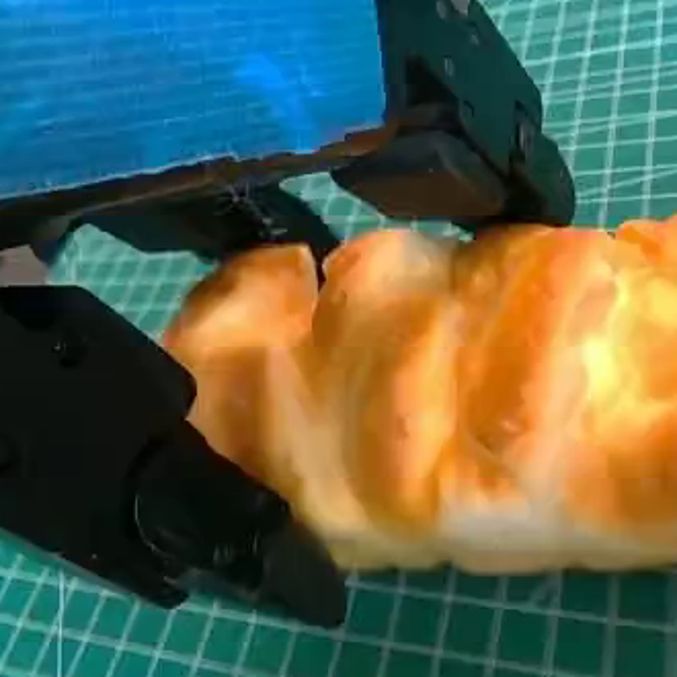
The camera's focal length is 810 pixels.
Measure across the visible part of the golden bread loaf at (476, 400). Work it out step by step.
Physical span: about 5.3 cm
Edges: (467, 242), (486, 572)
Span in the image = sqrt((486 - 467)^2 + (572 - 242)^2) = 331 px
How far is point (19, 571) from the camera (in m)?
0.187
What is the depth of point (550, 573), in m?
0.142
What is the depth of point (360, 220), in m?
0.221
